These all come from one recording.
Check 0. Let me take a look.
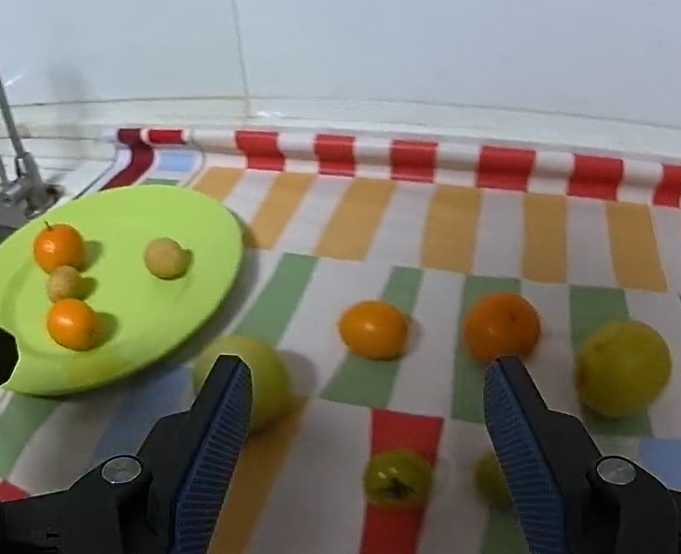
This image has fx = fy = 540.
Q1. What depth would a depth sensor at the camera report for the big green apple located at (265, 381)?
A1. around 0.25 m

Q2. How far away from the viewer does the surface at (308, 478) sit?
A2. around 0.24 m

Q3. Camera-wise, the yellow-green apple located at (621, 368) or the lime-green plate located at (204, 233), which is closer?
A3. the yellow-green apple

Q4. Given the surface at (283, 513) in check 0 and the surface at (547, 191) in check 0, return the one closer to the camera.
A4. the surface at (283, 513) in check 0

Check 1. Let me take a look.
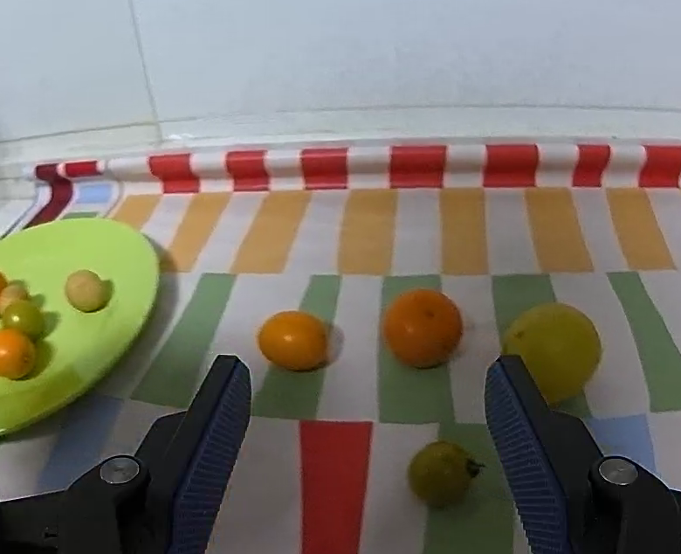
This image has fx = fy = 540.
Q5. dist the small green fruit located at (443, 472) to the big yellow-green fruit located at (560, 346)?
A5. around 0.08 m

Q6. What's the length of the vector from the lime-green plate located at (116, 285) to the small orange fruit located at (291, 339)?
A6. around 0.15 m

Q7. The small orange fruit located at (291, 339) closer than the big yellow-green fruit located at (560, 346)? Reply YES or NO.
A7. NO

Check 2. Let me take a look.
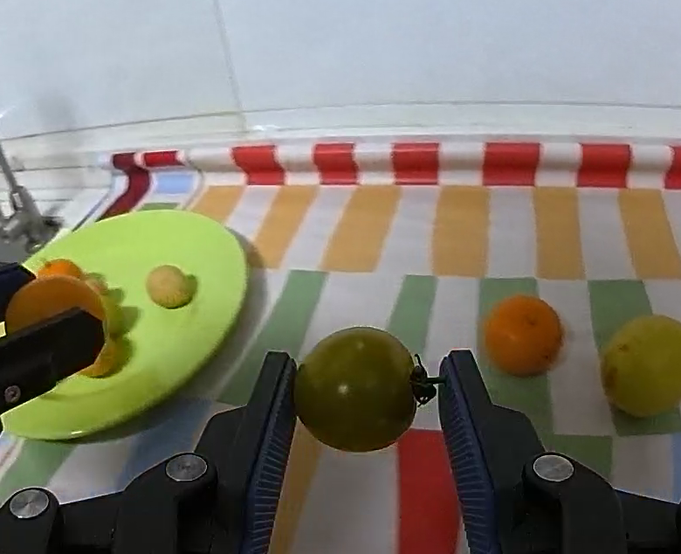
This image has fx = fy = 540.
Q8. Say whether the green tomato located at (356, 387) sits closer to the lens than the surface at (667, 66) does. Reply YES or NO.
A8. YES

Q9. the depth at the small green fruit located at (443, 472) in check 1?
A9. around 0.21 m

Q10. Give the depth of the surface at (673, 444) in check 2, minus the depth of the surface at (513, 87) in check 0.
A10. -0.17 m

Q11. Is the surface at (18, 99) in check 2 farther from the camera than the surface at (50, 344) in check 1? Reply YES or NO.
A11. YES

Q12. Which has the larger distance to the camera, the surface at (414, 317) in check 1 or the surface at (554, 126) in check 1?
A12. the surface at (554, 126) in check 1

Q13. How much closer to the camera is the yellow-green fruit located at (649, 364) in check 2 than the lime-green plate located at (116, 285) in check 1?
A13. 0.14 m

